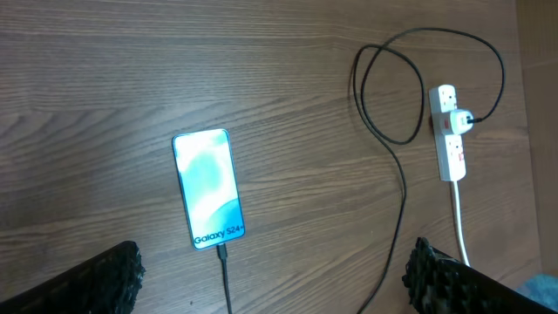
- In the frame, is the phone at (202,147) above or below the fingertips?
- In the frame, the phone at (202,147) is above the fingertips.
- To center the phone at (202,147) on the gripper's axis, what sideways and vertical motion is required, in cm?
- It's 10.6cm to the left and 8.7cm down.
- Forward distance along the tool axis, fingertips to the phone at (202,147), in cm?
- Close to 28.5cm.
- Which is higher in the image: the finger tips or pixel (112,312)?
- In the image, the finger tips appear higher than pixel (112,312).
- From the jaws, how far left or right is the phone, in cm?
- It's 10.6cm to the left.
